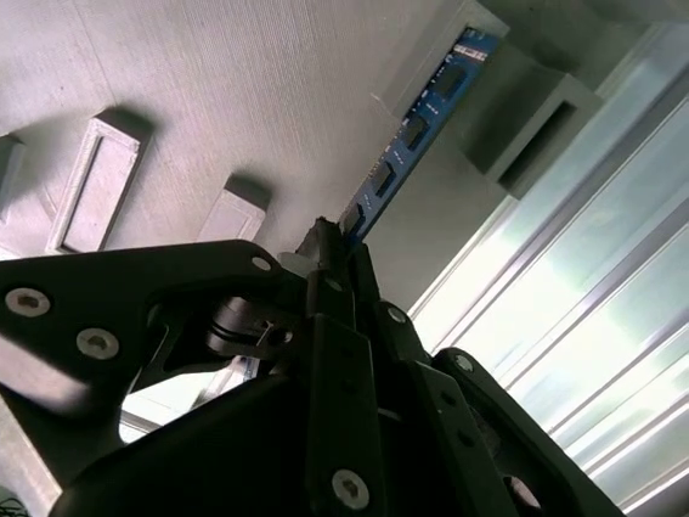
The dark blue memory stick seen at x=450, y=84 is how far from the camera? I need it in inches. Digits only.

5.1

